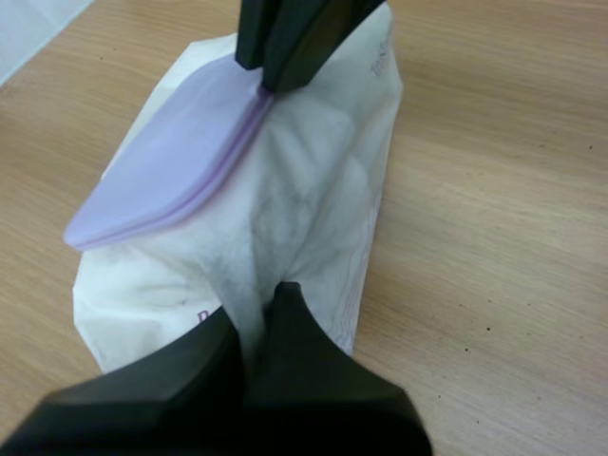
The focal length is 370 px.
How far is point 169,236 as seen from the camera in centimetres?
10.7

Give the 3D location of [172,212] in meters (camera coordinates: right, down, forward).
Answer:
(-0.038, -0.004, 0.101)

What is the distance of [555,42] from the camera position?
0.247 meters

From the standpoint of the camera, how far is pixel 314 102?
13.3cm

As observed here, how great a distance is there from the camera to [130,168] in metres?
0.118

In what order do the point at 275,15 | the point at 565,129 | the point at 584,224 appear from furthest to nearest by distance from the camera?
the point at 565,129 → the point at 584,224 → the point at 275,15

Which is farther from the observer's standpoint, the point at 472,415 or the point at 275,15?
the point at 472,415

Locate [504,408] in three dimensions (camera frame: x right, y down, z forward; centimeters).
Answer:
(8.4, 7.9, 15.7)

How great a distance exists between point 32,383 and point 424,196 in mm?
224

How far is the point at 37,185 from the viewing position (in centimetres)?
23.8

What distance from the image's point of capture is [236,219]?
105mm

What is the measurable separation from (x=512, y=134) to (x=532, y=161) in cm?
2.1

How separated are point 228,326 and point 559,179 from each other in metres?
0.199

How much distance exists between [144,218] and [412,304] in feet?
0.428

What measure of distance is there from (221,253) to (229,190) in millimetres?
18

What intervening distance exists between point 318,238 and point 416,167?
0.106 metres

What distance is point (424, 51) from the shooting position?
256mm

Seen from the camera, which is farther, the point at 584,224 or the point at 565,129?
the point at 565,129

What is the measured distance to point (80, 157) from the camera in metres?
0.245

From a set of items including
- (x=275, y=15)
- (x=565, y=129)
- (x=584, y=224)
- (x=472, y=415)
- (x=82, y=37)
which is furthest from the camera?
(x=82, y=37)

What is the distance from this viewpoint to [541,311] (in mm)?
173

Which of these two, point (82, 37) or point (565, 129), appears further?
point (82, 37)

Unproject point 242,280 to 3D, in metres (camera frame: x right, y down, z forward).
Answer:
(-0.019, 0.015, 0.103)
